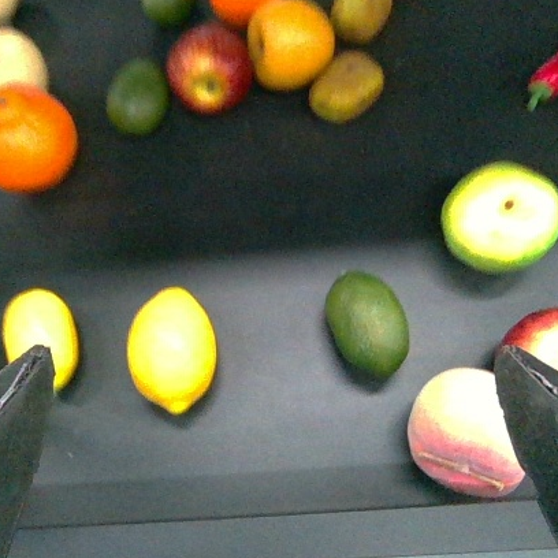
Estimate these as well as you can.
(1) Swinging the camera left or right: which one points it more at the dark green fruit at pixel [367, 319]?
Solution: Right
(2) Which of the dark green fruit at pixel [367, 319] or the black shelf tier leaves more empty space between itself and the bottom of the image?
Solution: The black shelf tier
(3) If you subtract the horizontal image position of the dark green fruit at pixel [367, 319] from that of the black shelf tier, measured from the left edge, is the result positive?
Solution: No
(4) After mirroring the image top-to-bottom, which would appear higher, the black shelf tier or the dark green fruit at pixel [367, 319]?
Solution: The dark green fruit
